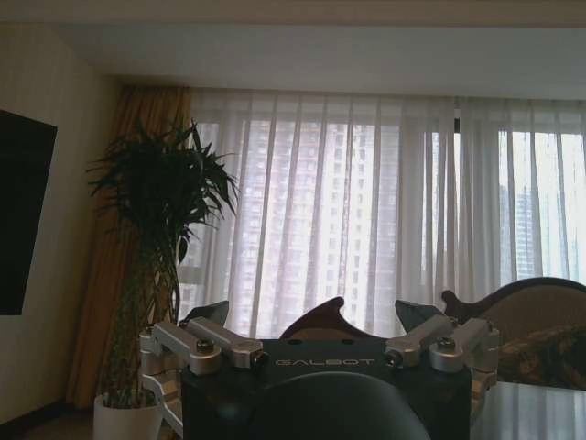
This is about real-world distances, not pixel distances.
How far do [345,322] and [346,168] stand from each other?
45.59 inches

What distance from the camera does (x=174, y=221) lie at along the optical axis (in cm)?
181.0

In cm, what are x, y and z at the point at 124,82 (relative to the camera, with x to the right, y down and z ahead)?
(-122.0, -100.2, 256.0)

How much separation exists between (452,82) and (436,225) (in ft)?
2.983

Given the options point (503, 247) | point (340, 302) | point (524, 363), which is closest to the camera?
point (524, 363)

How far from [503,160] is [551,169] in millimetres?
320

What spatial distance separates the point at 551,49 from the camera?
1833mm

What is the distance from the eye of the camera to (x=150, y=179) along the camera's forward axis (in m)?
1.713

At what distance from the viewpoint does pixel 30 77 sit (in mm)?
1879

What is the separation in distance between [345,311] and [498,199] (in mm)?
1289

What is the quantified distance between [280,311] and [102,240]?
129.0 cm

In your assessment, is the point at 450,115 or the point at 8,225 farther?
the point at 450,115

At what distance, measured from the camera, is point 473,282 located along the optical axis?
2348 mm

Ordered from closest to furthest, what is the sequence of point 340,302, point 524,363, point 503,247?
point 524,363 → point 340,302 → point 503,247

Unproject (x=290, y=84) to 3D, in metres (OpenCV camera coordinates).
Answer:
(-0.029, -0.929, 2.415)

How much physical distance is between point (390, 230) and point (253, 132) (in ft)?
3.960

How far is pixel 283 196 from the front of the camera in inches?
99.73

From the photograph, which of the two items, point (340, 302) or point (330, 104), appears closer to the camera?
point (340, 302)

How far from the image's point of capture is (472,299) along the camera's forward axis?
2.317m

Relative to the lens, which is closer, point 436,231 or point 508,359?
point 508,359

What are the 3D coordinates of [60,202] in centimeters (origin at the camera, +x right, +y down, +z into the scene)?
(-140.6, -12.8, 215.1)

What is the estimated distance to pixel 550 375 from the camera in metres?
1.417

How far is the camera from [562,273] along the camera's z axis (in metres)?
2.296
